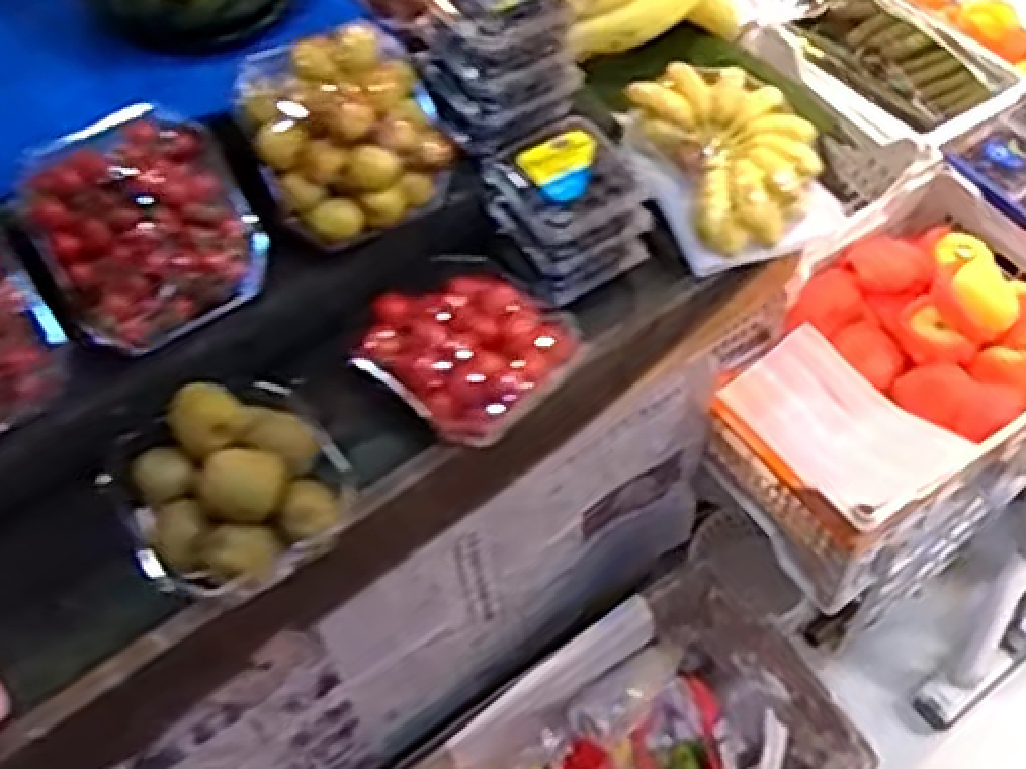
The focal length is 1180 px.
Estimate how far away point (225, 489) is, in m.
0.783
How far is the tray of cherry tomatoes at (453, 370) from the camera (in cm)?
88.8
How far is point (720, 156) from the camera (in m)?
1.015
